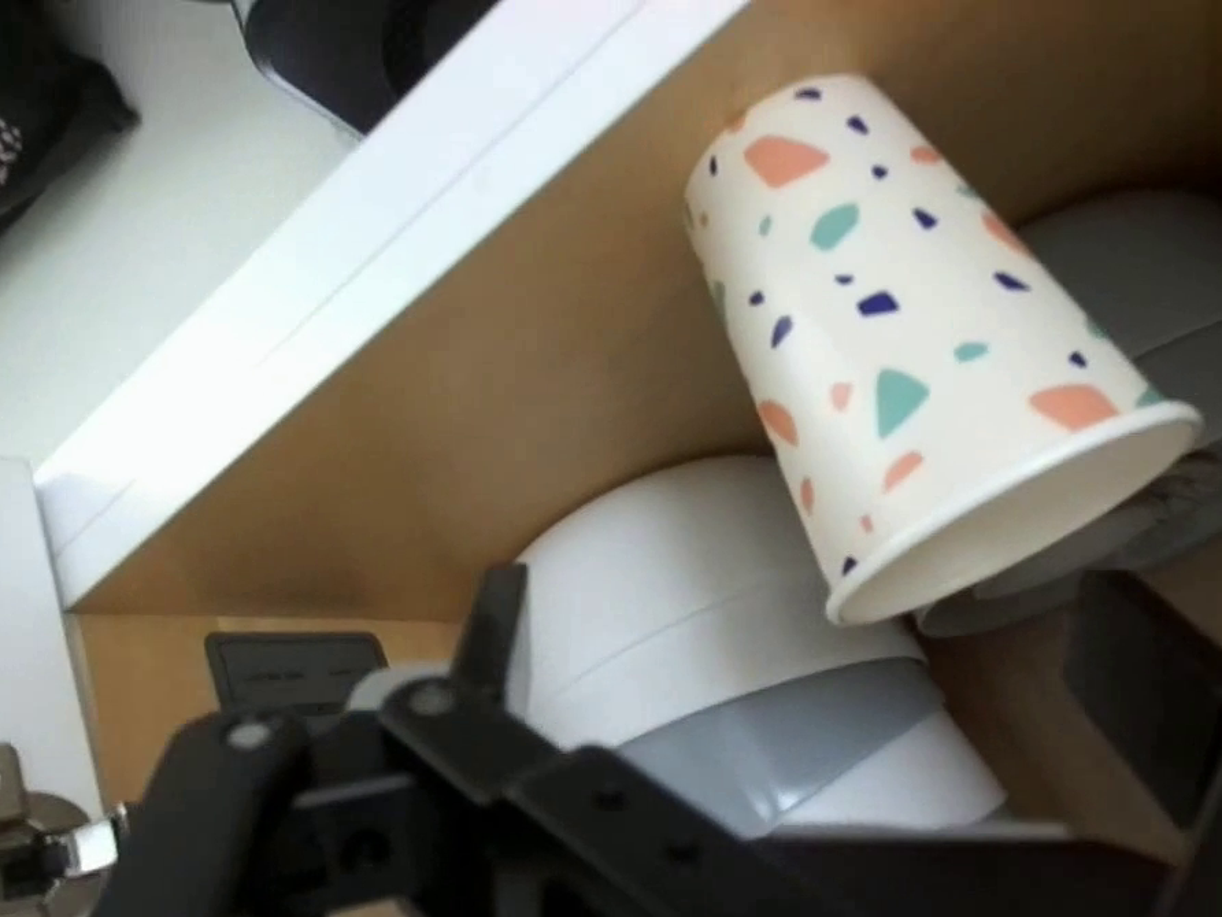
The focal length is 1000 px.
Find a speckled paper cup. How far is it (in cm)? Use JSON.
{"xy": [970, 426], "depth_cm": 19.2}
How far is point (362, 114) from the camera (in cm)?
46.5
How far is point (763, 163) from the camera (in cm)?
23.6
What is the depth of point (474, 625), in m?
0.14
